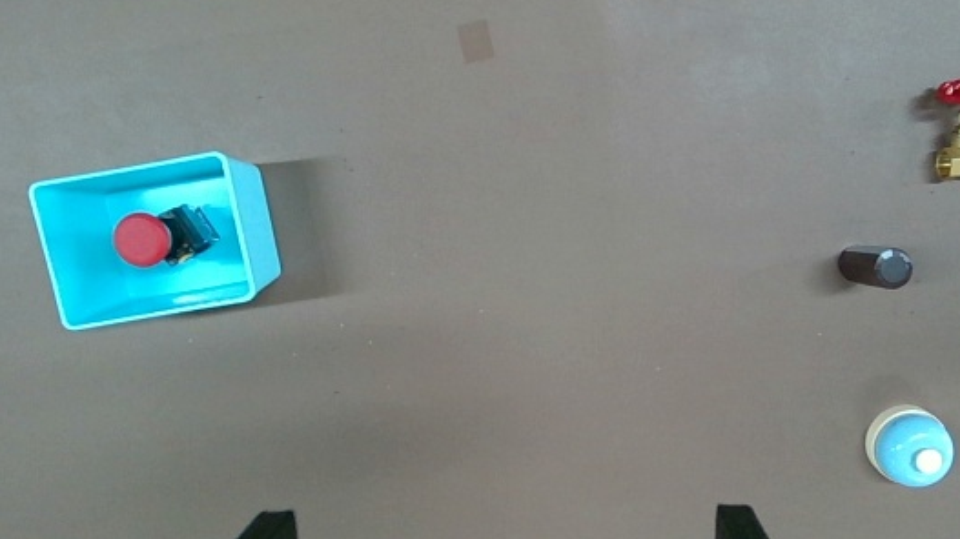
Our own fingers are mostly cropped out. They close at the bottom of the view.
From the camera's perspective on the wrist, up or down to point at the red button located at <142, 239>?
Up
Tell me how far into the scene the red button located at <142, 239> sits, measured from the camera.
Around 19.3 inches
distance left right from fingers to the red button located at <142, 239>?
Left 11.0 inches
